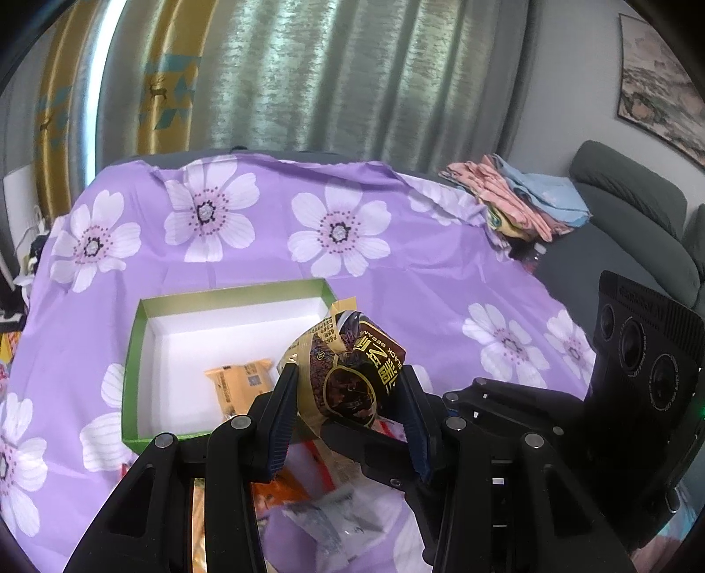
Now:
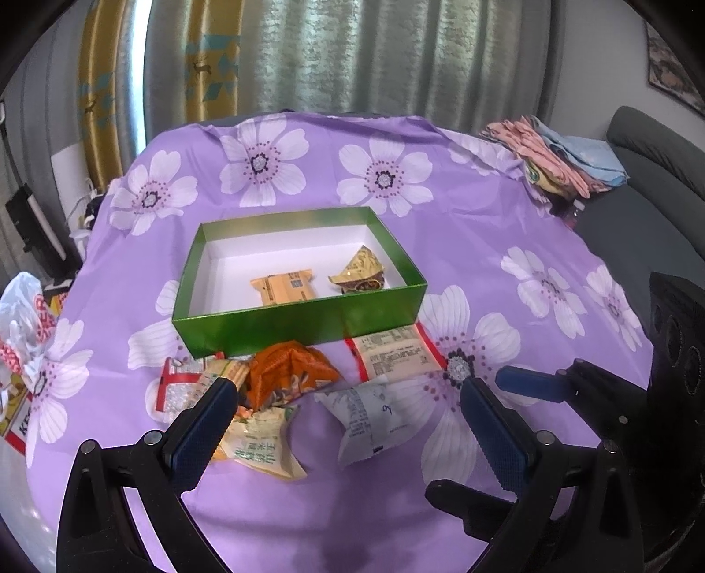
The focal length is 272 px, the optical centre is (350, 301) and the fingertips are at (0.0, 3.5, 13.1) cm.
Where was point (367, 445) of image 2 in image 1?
[343, 559]
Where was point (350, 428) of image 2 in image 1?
[326, 548]
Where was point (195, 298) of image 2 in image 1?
[141, 404]
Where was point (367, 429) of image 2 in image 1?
[342, 549]
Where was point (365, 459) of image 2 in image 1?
[341, 567]
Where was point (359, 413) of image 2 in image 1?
[333, 537]
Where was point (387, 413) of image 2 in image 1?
[360, 533]
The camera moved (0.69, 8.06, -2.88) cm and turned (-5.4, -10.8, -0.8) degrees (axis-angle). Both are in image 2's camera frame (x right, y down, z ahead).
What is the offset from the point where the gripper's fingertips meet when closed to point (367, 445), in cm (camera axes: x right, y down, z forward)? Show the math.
In image 1: (343, 559)
Lens distortion: too large to triangulate
Depth: about 19.1 cm
Right of the camera: about 1.4 cm
Down from the camera: about 11.3 cm
Offset = (right, down, depth) - fingertips = (1.4, 11.3, 19.1) - (0.0, 3.5, 13.1) = (1.4, 7.8, 6.0) cm
Between the fingers? no
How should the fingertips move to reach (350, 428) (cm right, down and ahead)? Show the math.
In image 1: (326, 548)
Lens distortion: too large to triangulate
Depth: about 18.9 cm
Right of the camera: about 0.1 cm
Down from the camera: about 9.6 cm
Offset = (right, down, depth) - fingertips = (0.1, 9.6, 18.9) - (0.0, 3.5, 13.1) = (0.1, 6.1, 5.8) cm
Between the fingers? no
